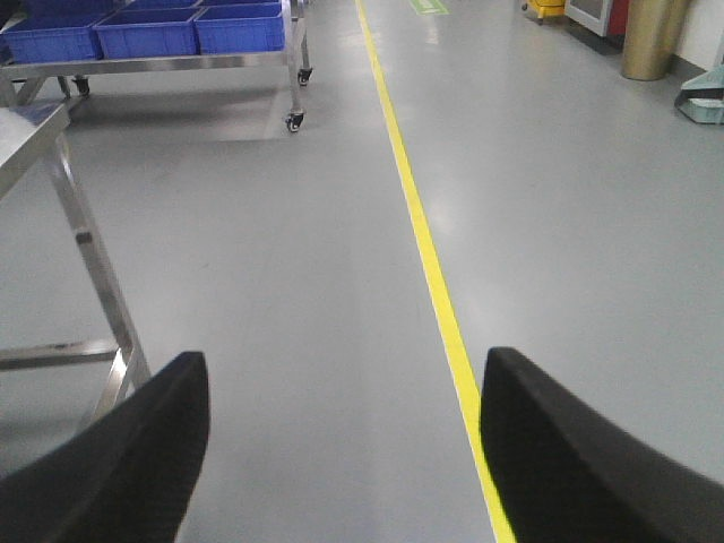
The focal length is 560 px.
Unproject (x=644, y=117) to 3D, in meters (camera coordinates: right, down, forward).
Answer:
(1.462, -0.645, 2.783)

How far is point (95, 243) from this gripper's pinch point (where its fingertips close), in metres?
1.17

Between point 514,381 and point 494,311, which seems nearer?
point 514,381

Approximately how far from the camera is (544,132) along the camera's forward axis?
105.58 inches

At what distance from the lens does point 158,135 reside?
2.93 m

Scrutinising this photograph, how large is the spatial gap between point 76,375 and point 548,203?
169.9 cm

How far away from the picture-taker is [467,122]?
2.84 metres

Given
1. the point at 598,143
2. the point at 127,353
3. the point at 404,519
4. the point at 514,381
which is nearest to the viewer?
the point at 514,381

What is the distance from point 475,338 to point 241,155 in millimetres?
1568

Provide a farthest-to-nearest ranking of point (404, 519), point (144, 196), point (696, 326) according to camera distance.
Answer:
point (144, 196)
point (696, 326)
point (404, 519)

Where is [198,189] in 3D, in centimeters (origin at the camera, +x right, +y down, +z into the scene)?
(-63.8, -24.8, 239.2)

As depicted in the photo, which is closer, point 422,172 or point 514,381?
point 514,381

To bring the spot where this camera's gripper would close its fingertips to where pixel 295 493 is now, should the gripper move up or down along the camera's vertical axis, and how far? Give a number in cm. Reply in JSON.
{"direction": "down", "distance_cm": 49.3}

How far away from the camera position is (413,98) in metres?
3.16

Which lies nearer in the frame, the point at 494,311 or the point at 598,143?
the point at 494,311

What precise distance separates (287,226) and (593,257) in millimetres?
1066

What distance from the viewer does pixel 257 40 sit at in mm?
2700

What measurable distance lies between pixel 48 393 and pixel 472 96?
2552 mm

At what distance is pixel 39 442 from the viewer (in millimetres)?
1345

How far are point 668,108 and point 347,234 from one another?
195.0 centimetres

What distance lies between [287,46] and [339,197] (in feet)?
2.96

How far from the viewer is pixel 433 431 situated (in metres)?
1.30

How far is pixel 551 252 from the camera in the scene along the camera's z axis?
1.87 meters

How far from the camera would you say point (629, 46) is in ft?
10.59

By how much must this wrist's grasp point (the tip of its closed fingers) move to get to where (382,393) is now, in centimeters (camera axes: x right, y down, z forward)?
(8.7, 33.7, 128.9)

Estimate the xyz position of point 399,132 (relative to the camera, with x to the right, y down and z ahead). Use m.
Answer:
(0.258, -0.571, 2.787)

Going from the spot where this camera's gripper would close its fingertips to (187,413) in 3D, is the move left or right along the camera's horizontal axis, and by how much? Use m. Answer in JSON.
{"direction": "left", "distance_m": 0.029}
